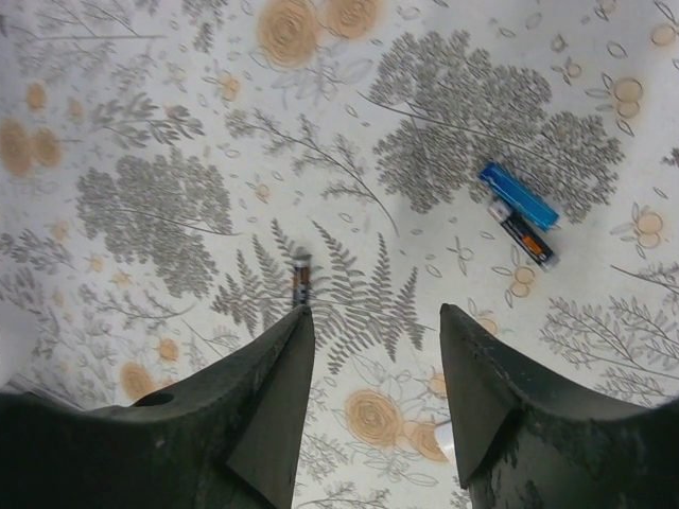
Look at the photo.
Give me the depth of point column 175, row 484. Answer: I'd say 0.058 metres.
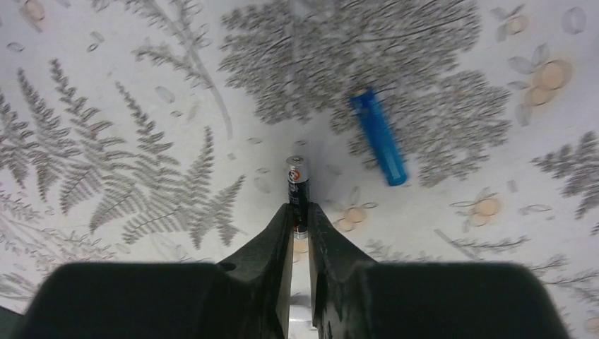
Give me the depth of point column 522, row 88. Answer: I'd say 0.114 metres.
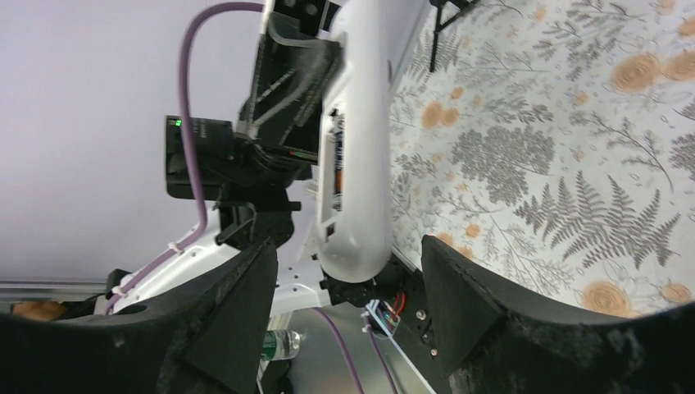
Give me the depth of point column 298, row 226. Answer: I'd say 0.844 metres.
